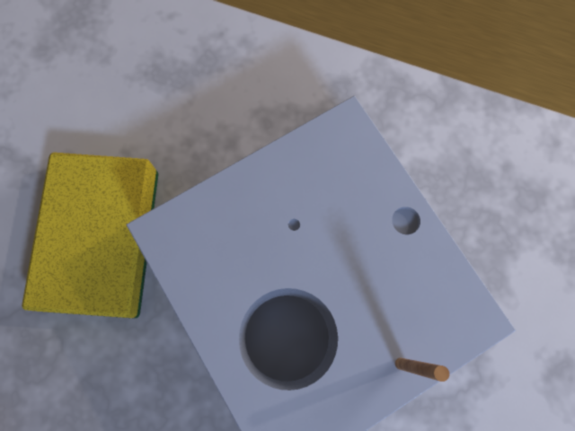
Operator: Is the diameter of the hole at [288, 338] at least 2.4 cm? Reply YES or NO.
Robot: YES
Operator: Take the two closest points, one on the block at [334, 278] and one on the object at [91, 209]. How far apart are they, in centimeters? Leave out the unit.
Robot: 0.5
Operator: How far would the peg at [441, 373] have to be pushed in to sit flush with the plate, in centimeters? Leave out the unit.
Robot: 6.3
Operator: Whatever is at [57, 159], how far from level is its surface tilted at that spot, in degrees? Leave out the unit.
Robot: 2
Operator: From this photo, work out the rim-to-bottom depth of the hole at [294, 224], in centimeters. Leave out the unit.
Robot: 0.4
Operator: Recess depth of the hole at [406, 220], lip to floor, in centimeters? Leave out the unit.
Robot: 0.5
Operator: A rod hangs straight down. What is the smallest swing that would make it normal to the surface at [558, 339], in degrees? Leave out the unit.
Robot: 0
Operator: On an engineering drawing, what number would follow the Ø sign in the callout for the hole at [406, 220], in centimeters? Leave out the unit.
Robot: 1.4
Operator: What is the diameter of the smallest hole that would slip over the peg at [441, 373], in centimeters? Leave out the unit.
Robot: 0.5
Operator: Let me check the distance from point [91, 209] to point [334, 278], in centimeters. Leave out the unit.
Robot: 14.8
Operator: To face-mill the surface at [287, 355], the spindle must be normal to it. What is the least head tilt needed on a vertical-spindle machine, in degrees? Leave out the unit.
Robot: 0
